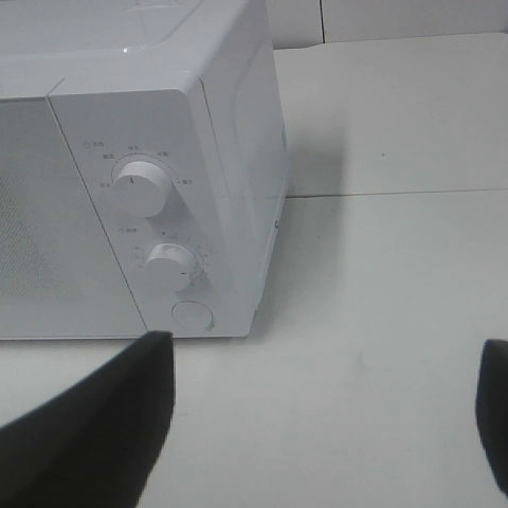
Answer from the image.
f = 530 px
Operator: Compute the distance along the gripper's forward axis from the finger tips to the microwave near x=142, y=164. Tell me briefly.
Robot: 25.9 centimetres or so.
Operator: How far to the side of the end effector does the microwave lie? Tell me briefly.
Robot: Approximately 12.5 centimetres left.
